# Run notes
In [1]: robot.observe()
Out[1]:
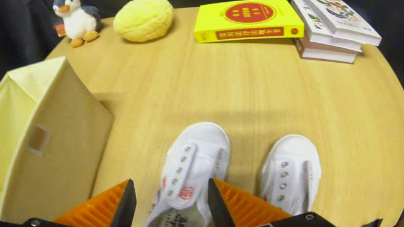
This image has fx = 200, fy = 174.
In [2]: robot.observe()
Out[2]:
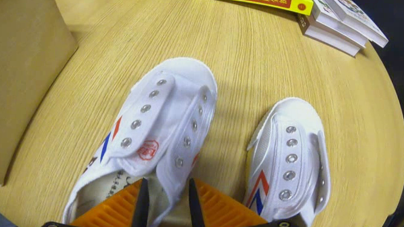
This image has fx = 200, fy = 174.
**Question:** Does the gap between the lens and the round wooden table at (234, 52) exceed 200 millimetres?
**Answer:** yes

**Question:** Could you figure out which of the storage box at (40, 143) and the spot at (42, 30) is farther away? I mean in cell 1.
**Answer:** the spot at (42, 30)

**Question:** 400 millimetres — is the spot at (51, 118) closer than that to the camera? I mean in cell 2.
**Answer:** yes

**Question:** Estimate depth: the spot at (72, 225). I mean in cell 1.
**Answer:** approximately 70 millimetres

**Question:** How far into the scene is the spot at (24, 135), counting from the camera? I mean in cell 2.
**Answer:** approximately 182 millimetres

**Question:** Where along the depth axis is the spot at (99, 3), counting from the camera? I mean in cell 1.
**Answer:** approximately 650 millimetres

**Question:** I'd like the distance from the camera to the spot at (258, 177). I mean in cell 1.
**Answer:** approximately 272 millimetres

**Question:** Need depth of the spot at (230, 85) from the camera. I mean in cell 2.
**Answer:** approximately 253 millimetres

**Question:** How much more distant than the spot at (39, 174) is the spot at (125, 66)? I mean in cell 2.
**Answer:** approximately 87 millimetres

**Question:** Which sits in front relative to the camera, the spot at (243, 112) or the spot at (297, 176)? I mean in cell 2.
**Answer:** the spot at (297, 176)

